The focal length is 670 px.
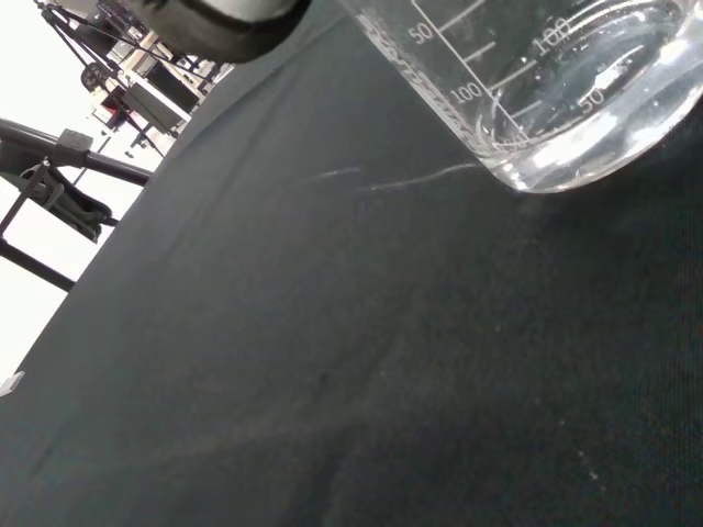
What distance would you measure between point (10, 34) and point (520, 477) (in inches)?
205.64

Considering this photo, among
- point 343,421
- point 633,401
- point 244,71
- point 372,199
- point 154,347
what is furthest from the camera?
point 244,71

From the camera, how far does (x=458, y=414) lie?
0.148 m

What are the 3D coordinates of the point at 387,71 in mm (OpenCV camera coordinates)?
(16, -97, 339)

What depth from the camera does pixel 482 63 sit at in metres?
0.151

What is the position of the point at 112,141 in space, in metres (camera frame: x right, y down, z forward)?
(-1.835, -0.941, 5.129)

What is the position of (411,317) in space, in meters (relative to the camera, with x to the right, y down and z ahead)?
(0.016, 0.015, 0.185)

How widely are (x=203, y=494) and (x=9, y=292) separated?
102.80 inches

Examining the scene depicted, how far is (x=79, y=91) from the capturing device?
5015mm

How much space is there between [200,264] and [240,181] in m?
0.074

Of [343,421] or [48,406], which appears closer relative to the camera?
[343,421]

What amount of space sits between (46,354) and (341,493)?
0.430 metres

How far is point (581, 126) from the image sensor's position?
0.514 feet

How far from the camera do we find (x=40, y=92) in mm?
4754

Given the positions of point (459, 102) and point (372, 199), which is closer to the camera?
point (459, 102)

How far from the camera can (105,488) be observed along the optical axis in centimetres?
26.7

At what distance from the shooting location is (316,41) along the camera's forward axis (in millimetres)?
517

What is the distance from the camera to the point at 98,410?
1.108ft

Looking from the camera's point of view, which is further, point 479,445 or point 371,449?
point 371,449

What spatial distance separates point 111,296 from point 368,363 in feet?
1.126

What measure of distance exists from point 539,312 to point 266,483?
0.090 metres

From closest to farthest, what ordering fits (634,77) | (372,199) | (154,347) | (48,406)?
(634,77)
(372,199)
(154,347)
(48,406)

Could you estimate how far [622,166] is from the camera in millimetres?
159
